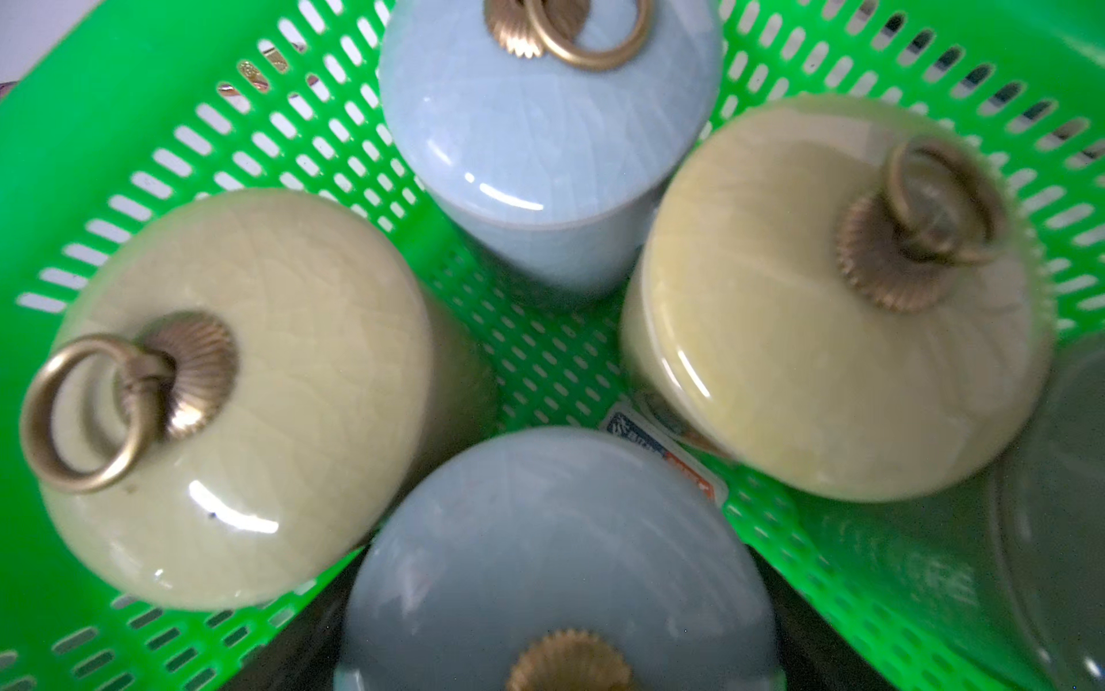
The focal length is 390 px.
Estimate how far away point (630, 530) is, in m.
0.067
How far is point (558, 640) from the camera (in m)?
0.060
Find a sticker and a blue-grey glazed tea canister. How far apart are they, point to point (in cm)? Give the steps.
Sticker: pixel (623, 423), depth ≈ 15.8 cm
Blue-grey glazed tea canister: pixel (554, 562), depth ≈ 6.5 cm
Gap in the image plane ≈ 2.9 cm
Depth gap = 15.8 - 6.5 = 9.3 cm
Total distance = √(gap in the image plane² + depth gap²) = √(2.9² + 9.3²) = 9.7 cm
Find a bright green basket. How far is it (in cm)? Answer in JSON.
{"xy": [124, 135], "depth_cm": 8.9}
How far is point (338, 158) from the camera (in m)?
0.128
